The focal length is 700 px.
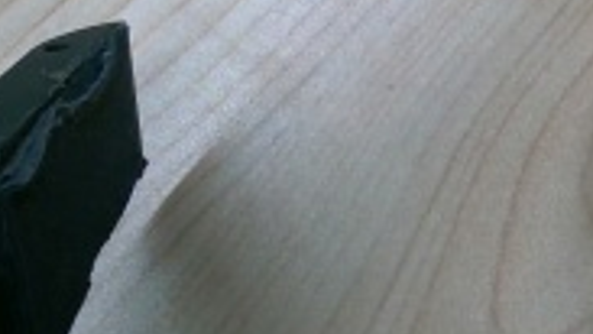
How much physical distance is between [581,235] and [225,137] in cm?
5.4

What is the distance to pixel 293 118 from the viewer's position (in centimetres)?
10.9

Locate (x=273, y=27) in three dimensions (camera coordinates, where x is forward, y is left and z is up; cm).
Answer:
(11.4, 0.4, 2.3)

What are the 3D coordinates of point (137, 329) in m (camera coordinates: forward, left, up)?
(0.104, 0.022, -0.022)

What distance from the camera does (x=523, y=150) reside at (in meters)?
0.10

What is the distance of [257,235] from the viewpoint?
0.10 m

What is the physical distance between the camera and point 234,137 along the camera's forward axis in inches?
4.30

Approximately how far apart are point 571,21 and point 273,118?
0.162ft

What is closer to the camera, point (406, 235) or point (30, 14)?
point (406, 235)

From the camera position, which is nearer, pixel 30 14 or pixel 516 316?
pixel 516 316

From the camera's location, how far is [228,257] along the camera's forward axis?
4.12 inches

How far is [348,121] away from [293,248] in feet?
0.07

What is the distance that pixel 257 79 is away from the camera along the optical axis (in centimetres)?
11.2

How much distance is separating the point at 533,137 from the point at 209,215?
0.05 meters

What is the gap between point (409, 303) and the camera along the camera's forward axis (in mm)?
98

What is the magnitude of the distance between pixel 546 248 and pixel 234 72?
54 mm

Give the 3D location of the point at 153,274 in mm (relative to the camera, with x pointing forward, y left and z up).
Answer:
(106, 20, -15)

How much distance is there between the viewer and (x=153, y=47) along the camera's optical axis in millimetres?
117

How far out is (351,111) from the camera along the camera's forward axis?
10.7cm
